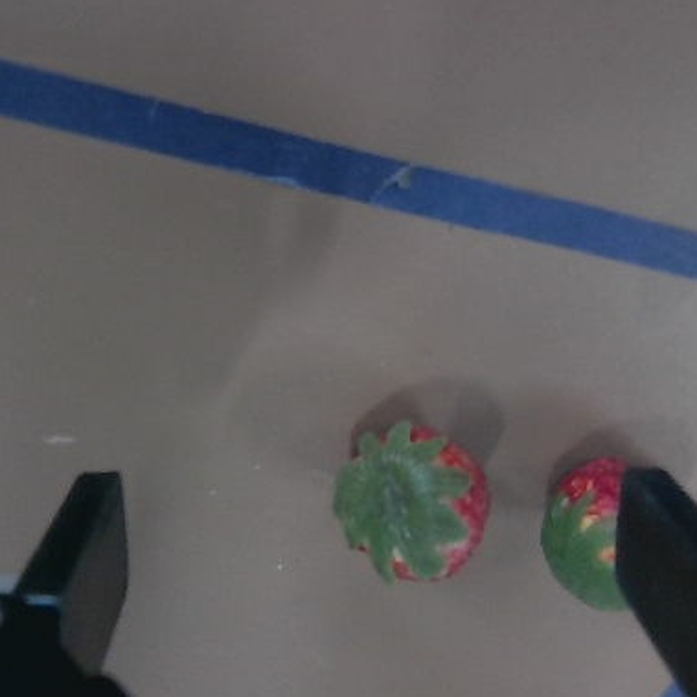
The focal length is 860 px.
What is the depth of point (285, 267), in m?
0.17
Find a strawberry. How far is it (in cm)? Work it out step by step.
Position in the image: (412, 493)
Edge pixels: (348, 464), (475, 549)
Size in the image = √((475 − 348)² + (549 − 464)²) = 153 px
Actual size ≈ 3.0 cm
Distance = focal length × actual size / size in the image = 860 × 3.0 / 153 = 16.9 cm
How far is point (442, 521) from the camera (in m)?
0.17
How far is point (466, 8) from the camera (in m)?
0.14
